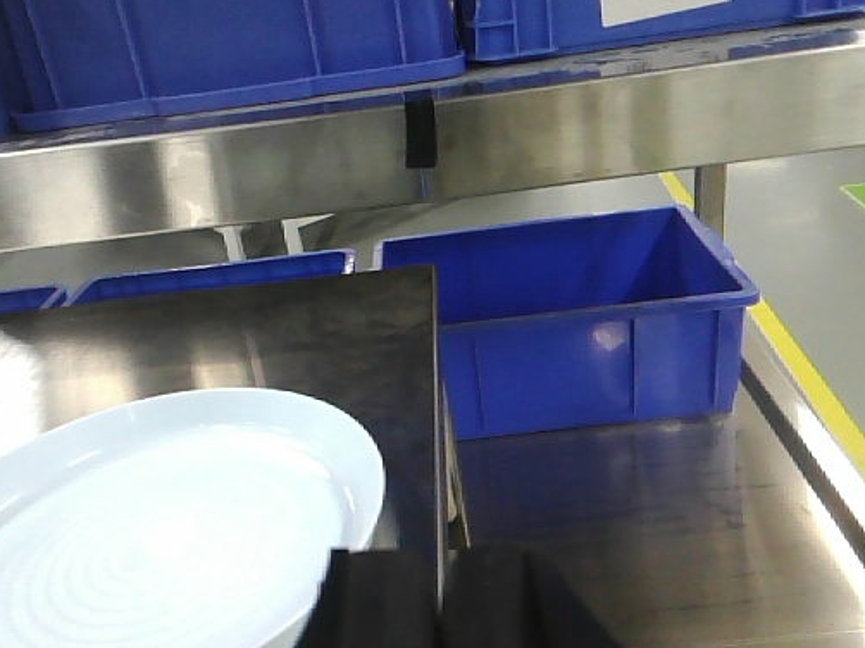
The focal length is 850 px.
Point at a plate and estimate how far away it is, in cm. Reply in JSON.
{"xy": [121, 571], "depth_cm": 32.3}
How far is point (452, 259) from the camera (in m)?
1.313
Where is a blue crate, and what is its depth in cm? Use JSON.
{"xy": [581, 321], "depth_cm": 105.6}
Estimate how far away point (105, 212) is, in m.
0.530
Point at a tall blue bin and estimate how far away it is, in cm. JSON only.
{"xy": [107, 54], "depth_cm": 66.9}
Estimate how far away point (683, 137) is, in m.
0.502
